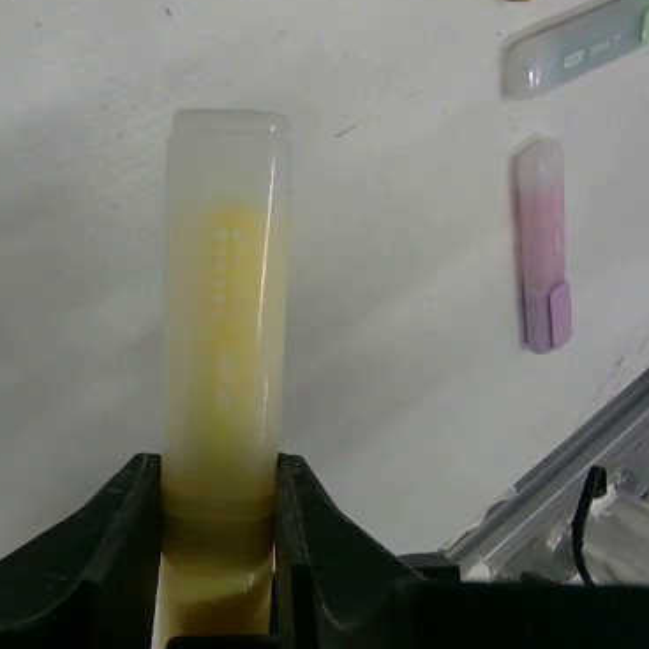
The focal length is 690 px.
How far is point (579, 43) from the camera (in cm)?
28.7
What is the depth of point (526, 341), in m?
0.384
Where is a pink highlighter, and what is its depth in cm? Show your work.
Location: (540, 166)
Edges: (519, 247), (563, 245)
Span in the image = sqrt((563 - 519)^2 + (247 - 245)^2) = 44 px
Real span ≈ 2.1 cm
Depth = focal length * real span / span in the image = 690 * 2.1 / 44 = 32.9 cm
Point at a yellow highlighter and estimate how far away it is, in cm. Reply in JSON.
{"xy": [226, 157], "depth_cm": 11.5}
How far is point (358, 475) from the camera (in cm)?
34.7
